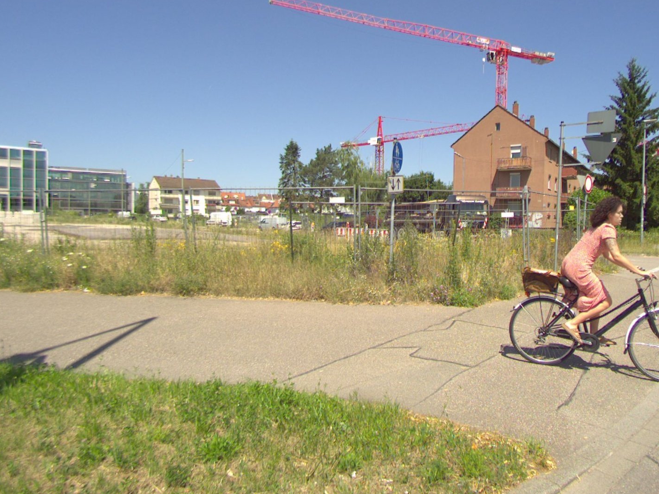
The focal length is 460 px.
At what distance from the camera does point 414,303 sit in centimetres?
762

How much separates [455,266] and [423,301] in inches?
44.4

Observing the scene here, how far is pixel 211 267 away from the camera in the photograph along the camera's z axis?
8767 millimetres

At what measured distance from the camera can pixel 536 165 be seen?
4365cm

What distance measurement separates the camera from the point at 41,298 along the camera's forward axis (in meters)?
8.24

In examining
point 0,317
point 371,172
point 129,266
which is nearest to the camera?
point 0,317

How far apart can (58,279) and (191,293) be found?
2.71 meters

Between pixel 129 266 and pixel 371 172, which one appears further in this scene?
pixel 371 172

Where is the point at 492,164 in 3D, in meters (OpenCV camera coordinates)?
(16.78, -8.13, 46.25)

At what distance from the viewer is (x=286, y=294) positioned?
8.09 meters

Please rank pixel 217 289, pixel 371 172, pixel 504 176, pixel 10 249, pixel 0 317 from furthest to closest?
1. pixel 371 172
2. pixel 504 176
3. pixel 10 249
4. pixel 217 289
5. pixel 0 317

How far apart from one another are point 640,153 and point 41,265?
5522cm

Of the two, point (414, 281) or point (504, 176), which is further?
point (504, 176)

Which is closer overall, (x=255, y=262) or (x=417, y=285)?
(x=417, y=285)

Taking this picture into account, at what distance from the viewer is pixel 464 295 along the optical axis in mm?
7639

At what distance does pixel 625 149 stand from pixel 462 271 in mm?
48660

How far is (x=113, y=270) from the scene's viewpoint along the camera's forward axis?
9743 mm

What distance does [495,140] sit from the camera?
1809 inches

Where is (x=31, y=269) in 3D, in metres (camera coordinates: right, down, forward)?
(-5.68, 0.42, 9.15)

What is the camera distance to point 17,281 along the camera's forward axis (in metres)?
9.14

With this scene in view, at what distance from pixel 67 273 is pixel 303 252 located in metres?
4.46

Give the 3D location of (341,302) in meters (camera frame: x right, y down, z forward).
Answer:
(0.21, 0.88, 7.74)

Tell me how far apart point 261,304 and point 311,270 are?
1342 millimetres
